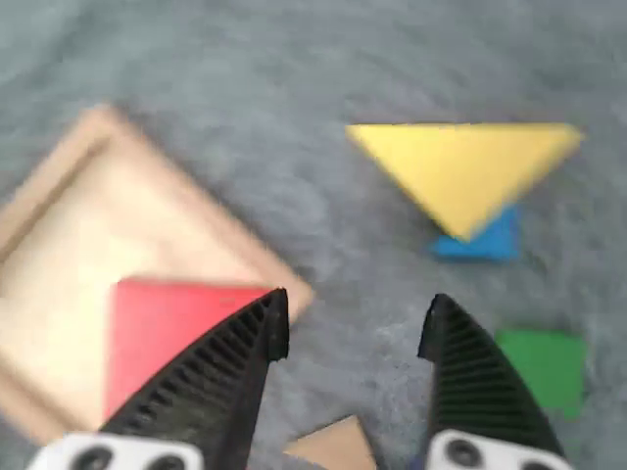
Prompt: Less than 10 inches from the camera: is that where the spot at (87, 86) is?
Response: Yes.

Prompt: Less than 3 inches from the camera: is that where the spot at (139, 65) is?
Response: No.

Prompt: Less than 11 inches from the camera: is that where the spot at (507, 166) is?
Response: Yes.

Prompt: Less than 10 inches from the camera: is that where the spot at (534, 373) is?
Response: Yes.

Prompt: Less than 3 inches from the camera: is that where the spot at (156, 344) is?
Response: No.

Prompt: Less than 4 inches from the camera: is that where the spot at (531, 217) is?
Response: No.

